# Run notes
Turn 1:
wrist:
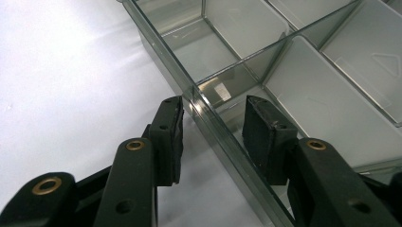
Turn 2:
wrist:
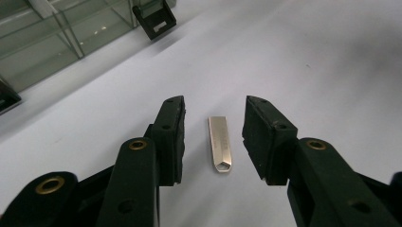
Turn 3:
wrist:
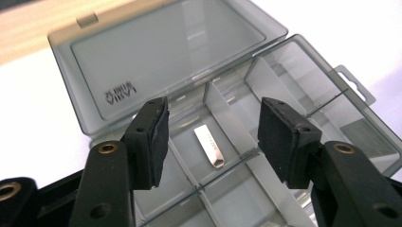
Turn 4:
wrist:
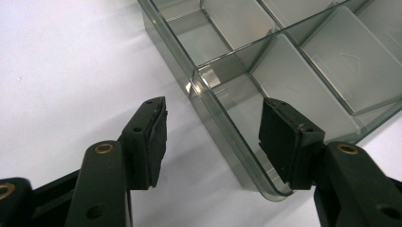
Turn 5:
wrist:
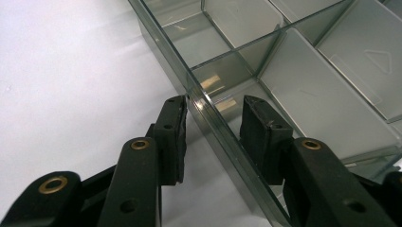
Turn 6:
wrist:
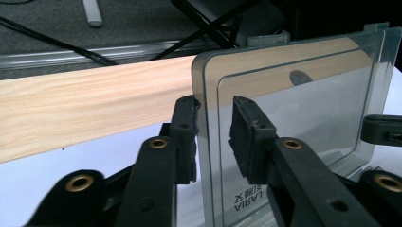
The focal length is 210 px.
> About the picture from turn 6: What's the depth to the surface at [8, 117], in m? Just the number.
0.19
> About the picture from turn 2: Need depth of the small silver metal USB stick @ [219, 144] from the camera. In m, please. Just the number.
0.14
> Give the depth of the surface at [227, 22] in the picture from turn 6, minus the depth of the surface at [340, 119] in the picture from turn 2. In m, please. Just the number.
0.50
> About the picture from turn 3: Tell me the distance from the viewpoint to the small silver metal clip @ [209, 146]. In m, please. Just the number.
0.18
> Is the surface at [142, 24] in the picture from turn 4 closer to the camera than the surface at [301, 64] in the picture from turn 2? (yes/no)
yes
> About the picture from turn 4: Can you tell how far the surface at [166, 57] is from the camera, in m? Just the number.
0.13
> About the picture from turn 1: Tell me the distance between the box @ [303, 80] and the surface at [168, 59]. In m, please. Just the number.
0.06
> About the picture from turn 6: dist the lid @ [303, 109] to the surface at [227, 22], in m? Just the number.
0.58
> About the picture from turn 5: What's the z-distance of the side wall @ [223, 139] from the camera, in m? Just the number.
0.07
